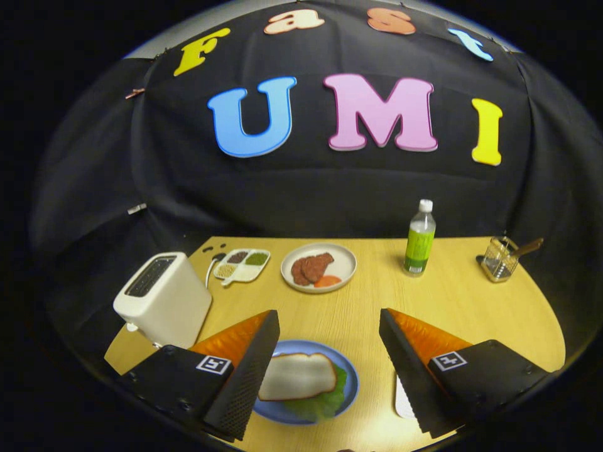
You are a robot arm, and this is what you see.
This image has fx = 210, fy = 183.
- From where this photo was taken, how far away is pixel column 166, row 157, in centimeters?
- 73.3 centimeters
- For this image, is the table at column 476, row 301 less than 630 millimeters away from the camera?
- Yes
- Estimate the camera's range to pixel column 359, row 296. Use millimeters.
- 432 millimeters
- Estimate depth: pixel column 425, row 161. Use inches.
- 21.9 inches
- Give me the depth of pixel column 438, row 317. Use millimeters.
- 317 millimeters
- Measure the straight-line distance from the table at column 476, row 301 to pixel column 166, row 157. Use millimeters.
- 1231 millimeters
